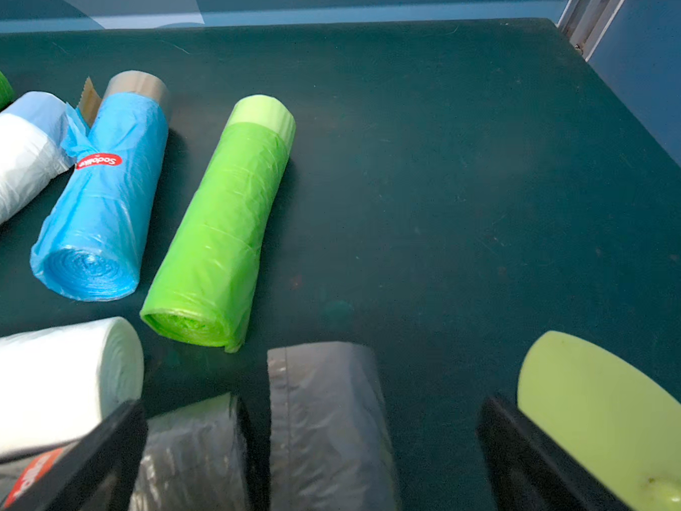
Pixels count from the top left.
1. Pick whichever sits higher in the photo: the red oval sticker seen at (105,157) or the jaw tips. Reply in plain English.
In the photo, the red oval sticker seen at (105,157) appears higher than the jaw tips.
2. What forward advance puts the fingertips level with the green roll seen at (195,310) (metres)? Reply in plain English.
The green roll seen at (195,310) is 0.053m ahead.
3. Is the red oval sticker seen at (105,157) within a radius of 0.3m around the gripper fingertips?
Yes.
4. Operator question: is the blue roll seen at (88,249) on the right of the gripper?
No.
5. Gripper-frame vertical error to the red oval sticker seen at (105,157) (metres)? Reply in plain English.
The gripper should go 0.038m up.
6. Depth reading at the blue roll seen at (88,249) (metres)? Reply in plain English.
0.163m, roughly.
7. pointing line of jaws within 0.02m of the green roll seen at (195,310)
No.
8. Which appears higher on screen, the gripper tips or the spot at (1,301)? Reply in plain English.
The spot at (1,301) is higher in the image.
